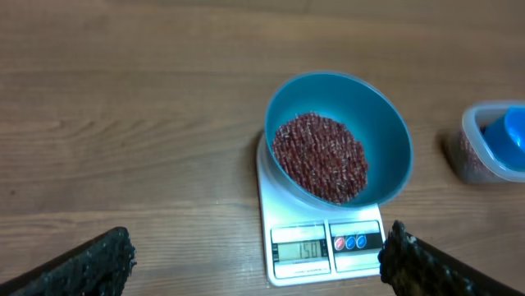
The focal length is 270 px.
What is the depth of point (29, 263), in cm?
27.3
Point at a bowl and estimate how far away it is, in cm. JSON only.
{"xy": [330, 94], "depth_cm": 34.9}
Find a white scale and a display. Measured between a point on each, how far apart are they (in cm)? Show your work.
White scale: at (323, 237), depth: about 31.9 cm
Display: at (303, 250), depth: about 31.0 cm
Offset in the image plane: about 2.8 cm
Depth offset = 31.9 - 31.0 = 0.9 cm
Straight-line distance = sqrt(offset in the image plane^2 + depth offset^2) = sqrt(2.8^2 + 0.9^2) = 2.9 cm
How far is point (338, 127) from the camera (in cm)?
36.1
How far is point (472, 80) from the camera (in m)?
0.533
